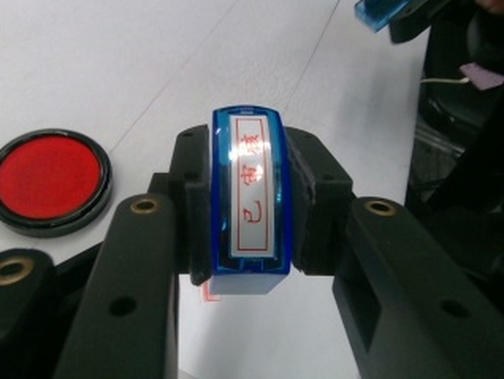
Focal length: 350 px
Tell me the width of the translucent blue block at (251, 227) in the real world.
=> Looks like 2.0 cm.
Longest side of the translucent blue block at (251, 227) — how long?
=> I make the translucent blue block at (251, 227) about 5.5 cm.
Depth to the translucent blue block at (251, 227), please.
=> Maybe 8.6 cm.
